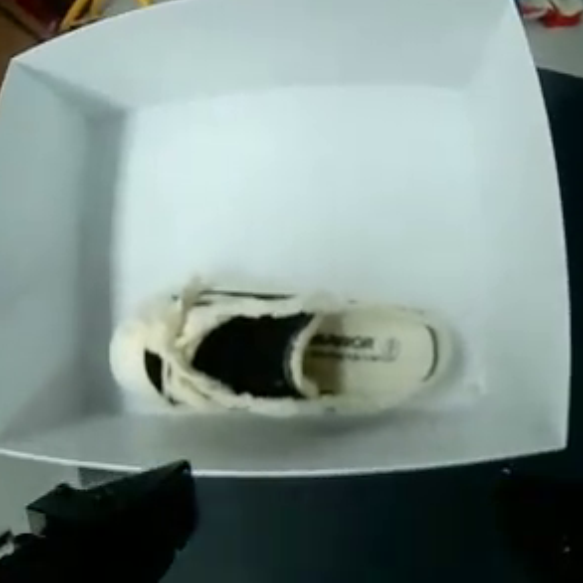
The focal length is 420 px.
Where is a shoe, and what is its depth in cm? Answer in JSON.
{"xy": [215, 351], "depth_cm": 28.3}
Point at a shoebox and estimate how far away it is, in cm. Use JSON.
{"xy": [339, 138], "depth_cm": 33.9}
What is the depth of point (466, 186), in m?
0.341
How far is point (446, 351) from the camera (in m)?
0.304
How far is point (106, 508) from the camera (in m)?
0.065
